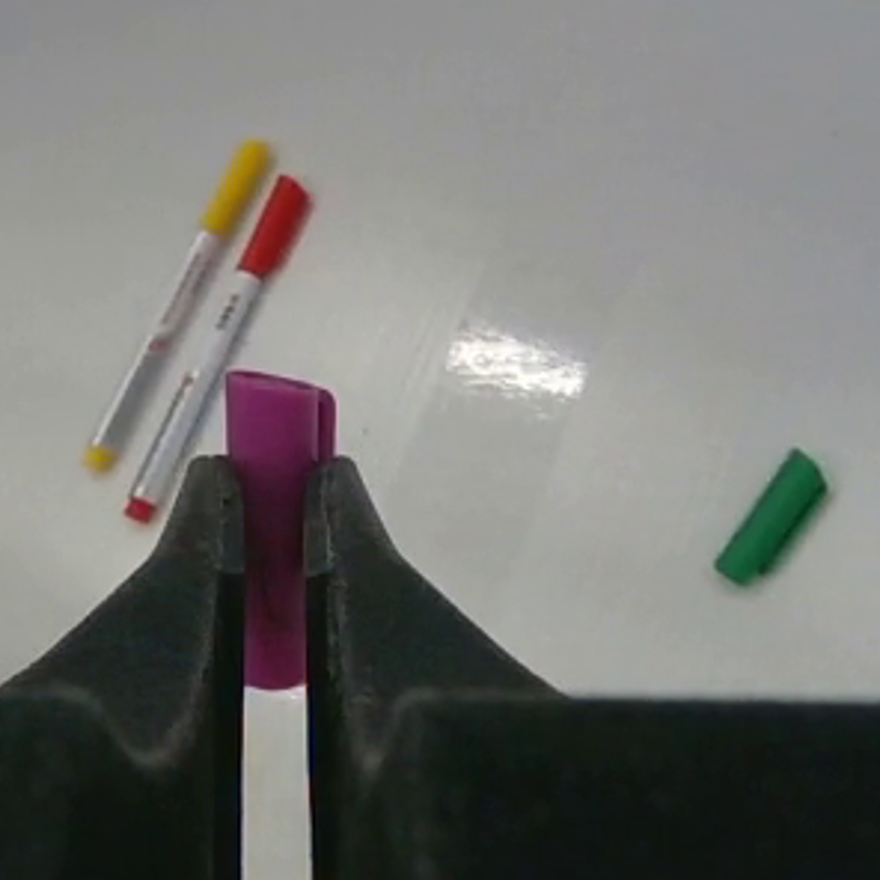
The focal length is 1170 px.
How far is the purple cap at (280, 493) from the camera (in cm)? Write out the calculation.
Physical size: about 3.6 cm
Opposite edges: (280, 379), (280, 688)
Size in pixels = 688 - 379 = 309 px
Distance = focal length * physical size / size in pixels = 1170 * 3.6 / 309 = 13.6 cm
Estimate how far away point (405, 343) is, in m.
0.41
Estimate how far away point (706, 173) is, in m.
0.39
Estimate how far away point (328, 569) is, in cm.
10.3
